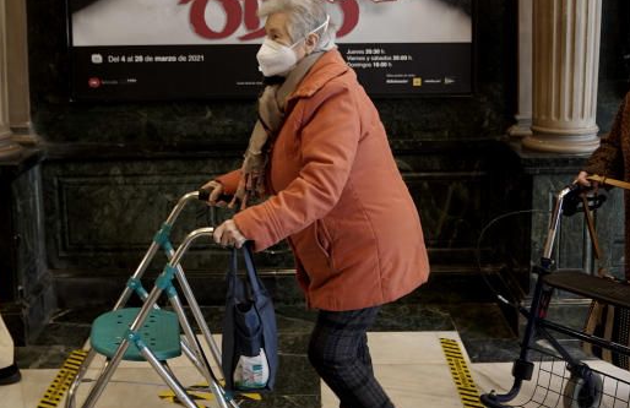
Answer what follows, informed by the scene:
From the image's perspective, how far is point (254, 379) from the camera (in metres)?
3.29

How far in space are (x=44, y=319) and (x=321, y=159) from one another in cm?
277

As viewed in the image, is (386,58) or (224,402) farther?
(386,58)

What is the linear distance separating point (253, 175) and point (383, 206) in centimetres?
49

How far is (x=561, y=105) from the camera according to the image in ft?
17.0

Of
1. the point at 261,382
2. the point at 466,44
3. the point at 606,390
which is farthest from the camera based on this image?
the point at 466,44

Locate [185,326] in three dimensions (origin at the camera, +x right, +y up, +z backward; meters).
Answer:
(-0.43, -0.41, -3.54)

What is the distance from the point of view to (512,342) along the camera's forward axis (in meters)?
5.21

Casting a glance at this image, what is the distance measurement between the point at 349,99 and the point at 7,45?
275 centimetres

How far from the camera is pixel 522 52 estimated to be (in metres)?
5.52

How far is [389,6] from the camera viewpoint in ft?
18.1

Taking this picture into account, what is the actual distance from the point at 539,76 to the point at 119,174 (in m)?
2.28

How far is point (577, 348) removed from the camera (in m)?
5.06

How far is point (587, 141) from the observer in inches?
204

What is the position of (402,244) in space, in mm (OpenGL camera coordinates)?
(292, -134, -3512)

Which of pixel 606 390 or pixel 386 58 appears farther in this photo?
pixel 386 58

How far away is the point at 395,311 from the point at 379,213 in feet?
7.47

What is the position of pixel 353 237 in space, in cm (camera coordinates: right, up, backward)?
(13, -11, -345)

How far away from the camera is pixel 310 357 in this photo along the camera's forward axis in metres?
3.59

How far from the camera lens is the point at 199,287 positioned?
5.77 metres

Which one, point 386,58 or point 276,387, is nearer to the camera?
point 276,387

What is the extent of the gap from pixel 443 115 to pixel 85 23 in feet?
6.46

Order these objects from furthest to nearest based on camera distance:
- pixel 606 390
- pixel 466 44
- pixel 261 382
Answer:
pixel 466 44 → pixel 606 390 → pixel 261 382
